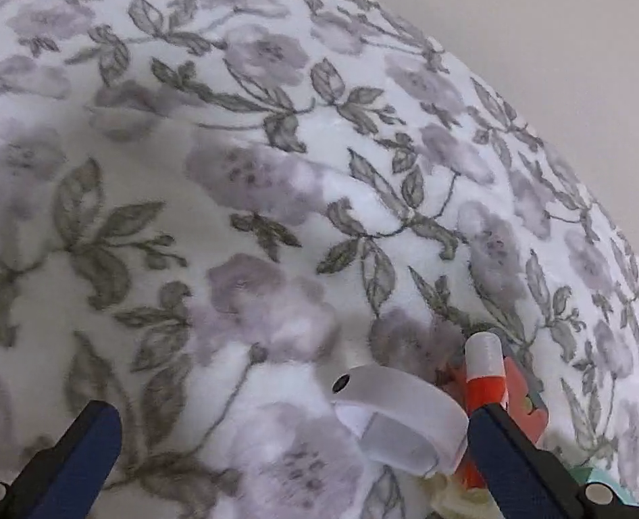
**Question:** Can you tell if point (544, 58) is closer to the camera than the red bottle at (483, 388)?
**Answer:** no

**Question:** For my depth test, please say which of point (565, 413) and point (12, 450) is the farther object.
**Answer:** point (565, 413)

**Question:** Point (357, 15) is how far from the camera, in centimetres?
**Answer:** approx. 34.5 cm

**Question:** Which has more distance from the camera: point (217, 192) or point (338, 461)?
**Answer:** point (217, 192)

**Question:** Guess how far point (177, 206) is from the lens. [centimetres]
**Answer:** approx. 19.6 cm

